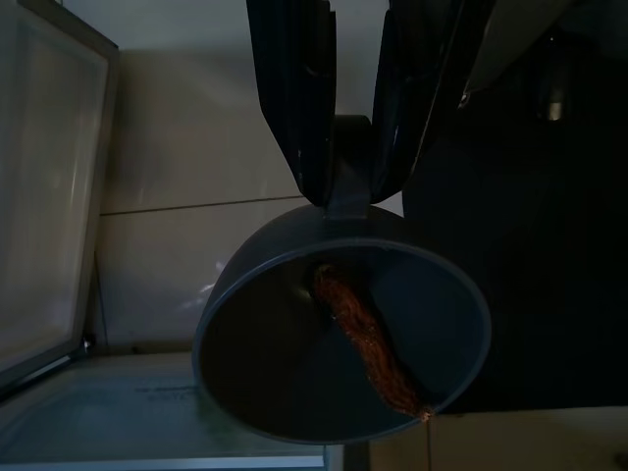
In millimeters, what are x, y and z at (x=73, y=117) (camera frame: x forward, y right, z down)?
(626, -393, -204)

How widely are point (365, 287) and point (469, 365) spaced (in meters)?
0.055

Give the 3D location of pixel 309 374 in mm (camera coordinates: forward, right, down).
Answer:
(183, -2, 62)

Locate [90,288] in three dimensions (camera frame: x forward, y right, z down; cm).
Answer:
(72.6, -42.0, 8.7)

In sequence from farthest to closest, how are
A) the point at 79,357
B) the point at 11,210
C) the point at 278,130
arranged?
the point at 79,357
the point at 11,210
the point at 278,130

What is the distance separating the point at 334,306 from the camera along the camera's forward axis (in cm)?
16.9

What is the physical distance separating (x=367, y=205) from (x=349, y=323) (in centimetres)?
8.0

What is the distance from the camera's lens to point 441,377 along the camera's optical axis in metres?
0.154

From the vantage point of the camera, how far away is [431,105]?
7.1cm

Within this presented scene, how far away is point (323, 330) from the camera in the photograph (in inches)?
7.67

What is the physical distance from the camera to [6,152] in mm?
511

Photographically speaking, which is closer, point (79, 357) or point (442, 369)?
point (442, 369)

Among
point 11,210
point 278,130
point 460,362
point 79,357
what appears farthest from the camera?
point 79,357

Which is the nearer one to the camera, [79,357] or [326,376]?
[326,376]

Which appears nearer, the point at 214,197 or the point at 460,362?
the point at 460,362

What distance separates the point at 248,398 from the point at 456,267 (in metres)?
0.102

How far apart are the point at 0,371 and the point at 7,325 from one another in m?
0.064

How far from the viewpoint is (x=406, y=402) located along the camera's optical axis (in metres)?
0.150

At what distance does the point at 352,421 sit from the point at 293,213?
101 mm

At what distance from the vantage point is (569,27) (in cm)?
57.5

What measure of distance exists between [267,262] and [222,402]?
7.4cm

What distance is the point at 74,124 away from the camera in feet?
2.075

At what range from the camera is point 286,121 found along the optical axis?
74 mm
